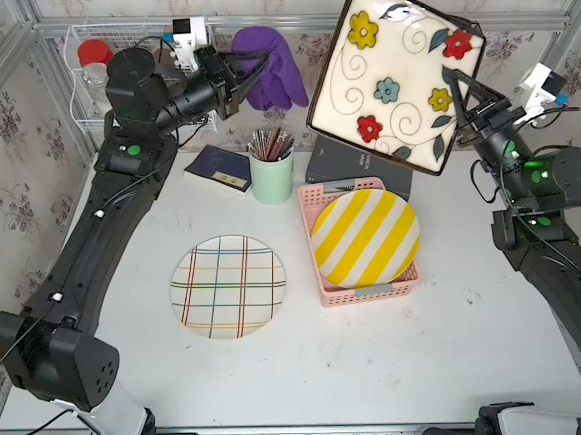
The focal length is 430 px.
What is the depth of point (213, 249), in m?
1.01
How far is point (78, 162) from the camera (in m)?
1.21
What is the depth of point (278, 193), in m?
1.09
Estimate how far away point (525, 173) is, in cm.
54.2
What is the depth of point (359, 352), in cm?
88.0
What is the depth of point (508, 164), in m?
0.58
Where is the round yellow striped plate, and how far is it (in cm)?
(359, 239), 98.7 cm
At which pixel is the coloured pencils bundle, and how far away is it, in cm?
(265, 146), 105.7 cm
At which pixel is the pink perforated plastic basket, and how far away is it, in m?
(313, 195), 1.059 m
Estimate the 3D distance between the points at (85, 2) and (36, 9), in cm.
10.5
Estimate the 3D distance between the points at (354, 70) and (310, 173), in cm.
57.9
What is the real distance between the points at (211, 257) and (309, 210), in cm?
27.3
